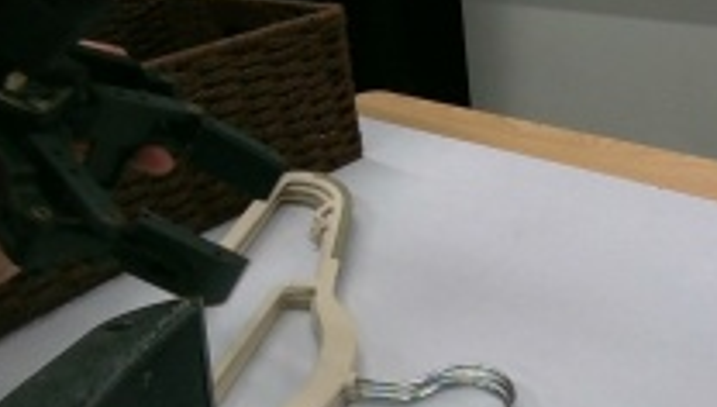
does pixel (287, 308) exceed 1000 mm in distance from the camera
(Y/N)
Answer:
N
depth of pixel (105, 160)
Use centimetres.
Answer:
roughly 33.0 cm
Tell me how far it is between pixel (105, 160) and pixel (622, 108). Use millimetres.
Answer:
roughly 1495 mm
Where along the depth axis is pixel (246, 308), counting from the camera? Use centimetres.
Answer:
roughly 45.2 cm
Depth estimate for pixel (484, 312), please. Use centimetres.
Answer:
roughly 40.3 cm
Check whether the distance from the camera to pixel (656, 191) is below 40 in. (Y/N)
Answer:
Y
